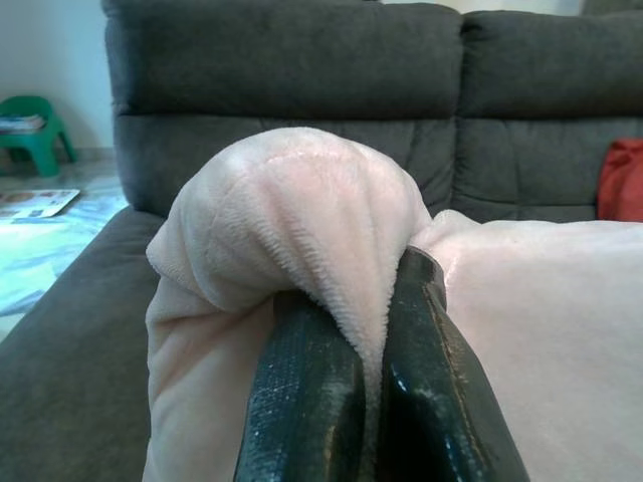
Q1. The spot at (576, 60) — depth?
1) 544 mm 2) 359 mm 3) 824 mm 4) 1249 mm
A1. 3) 824 mm

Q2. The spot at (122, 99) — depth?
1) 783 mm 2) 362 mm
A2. 1) 783 mm

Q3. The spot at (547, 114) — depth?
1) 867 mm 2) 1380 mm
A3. 1) 867 mm

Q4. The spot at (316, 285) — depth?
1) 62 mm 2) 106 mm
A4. 1) 62 mm

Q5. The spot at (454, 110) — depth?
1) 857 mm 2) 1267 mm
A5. 1) 857 mm

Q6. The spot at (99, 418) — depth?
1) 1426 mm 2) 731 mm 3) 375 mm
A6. 3) 375 mm

